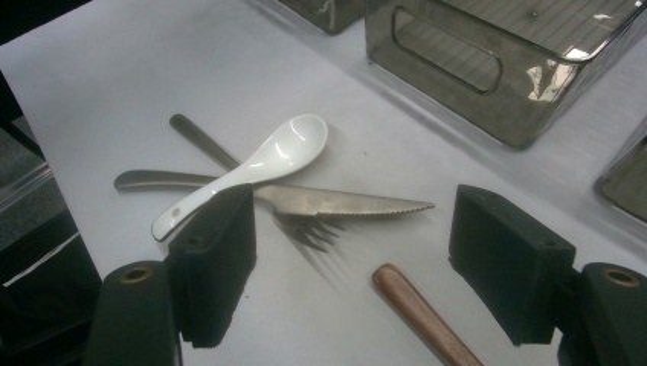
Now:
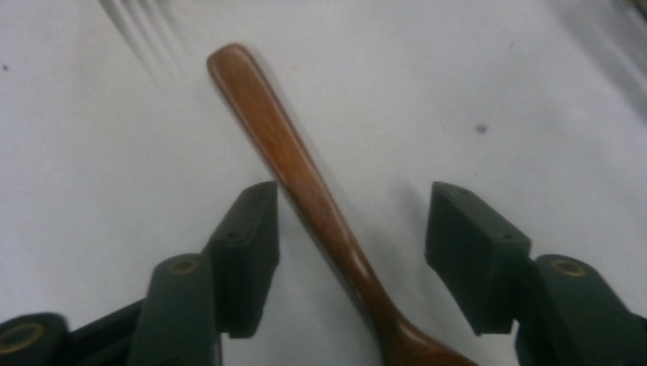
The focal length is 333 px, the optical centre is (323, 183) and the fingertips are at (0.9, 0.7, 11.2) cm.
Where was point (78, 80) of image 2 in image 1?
[290, 297]
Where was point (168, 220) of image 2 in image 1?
out of view
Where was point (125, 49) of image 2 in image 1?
[316, 274]
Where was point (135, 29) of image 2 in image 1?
[320, 262]
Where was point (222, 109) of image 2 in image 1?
[382, 304]
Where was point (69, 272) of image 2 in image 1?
out of view
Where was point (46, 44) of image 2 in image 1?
[269, 279]
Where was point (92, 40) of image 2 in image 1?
[296, 272]
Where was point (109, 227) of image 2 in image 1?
out of view
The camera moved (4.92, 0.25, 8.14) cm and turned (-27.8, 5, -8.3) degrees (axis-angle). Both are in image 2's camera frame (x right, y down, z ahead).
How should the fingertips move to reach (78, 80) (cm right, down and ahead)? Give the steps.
Same point in image 1: (290, 297)
Lens distortion: small
Without the rotation = (290, 297) rotated by (27.8, -5, 8.3) degrees = (258, 124)
Disparity in x = 258 - 78 = 180 px
Pixels from centre = 258 - 323 = -65 px
Depth = (focal length * move right - pixels from centre * move ahead) / disparity = (333 * 4.92 - (-65) * 8.14) / 180 = (1638.36 - (-529.1)) / 180 = 2167.46 / 180 = 12.0 cm
Right of the camera = (x - centre x) * depth / focal length = (78 - 323) * 12.0 / 333 = -8.8 cm
Down from the camera = (y - centre y) * depth / focal length = (80 - 183) * 12.0 / 333 = -3.7 cm
From the fingertips = (right, down, depth) - fingertips = (-8.8, -3.7, 12.0) - (0.9, 0.7, 11.2) = (-9.7, -4.4, 0.8) cm
Between the fingers? no
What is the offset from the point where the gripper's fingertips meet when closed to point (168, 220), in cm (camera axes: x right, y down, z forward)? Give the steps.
Same point in image 1: out of view, so can't triangulate
Depth by eye ≈ 11.8 cm
Right of the camera = (x - centre x) * depth / focal length = (168 - 323) * 11.8 / 333 = -5.5 cm
Down from the camera = (y - centre y) * depth / focal length = (220 - 183) * 11.8 / 333 = 1.3 cm
From the fingertips = (right, down, depth) - fingertips = (-5.5, 1.3, 11.8) - (0.9, 0.7, 11.2) = (-6.4, 0.6, 0.6) cm
Between the fingers? no
